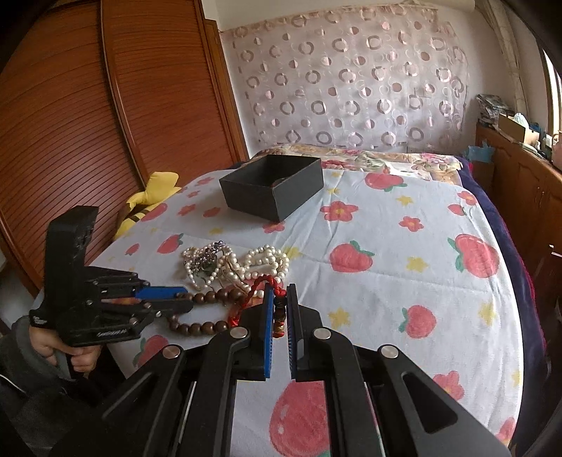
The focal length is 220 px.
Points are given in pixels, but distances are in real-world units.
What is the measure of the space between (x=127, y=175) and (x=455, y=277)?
3.681 ft

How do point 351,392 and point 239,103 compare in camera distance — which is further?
point 239,103

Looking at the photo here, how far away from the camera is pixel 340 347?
2.75 inches

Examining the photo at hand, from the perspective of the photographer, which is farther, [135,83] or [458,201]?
[135,83]

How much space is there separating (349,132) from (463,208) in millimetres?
1909

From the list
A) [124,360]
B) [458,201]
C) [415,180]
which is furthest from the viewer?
[415,180]

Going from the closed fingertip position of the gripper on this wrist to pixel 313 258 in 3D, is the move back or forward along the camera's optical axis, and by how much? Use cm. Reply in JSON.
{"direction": "forward", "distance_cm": 11.5}

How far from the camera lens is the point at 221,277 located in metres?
0.241

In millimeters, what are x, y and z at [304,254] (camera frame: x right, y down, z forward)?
(29, 20, 253)

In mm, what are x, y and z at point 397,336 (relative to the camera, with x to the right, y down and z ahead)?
(98, 83, 149)

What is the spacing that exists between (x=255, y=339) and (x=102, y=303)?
16.7 centimetres

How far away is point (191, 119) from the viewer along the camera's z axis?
102.4 cm

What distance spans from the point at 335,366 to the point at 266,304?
0.048 m

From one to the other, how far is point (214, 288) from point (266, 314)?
0.517 ft

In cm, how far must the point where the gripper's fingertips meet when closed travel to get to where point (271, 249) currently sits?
13.0

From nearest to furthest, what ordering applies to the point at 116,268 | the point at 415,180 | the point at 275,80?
the point at 116,268 < the point at 415,180 < the point at 275,80

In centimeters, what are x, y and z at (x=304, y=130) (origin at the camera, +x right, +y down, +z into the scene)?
(24.6, -109.6, 202.0)

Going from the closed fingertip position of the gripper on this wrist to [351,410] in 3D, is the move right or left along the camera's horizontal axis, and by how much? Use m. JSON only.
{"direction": "right", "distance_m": 0.018}

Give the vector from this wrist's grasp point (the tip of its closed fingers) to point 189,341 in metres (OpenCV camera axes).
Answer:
(-0.090, 0.066, 0.052)

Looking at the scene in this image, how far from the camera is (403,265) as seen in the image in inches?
8.11

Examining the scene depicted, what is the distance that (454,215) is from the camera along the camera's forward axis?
0.816 ft

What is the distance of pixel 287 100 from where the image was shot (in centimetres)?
186.5

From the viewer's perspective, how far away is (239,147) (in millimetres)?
1451

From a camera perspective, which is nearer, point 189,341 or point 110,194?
point 189,341

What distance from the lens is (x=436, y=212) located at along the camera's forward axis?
10.36 inches

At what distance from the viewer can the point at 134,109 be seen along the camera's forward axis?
687 millimetres

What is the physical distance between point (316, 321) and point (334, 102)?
2142 mm
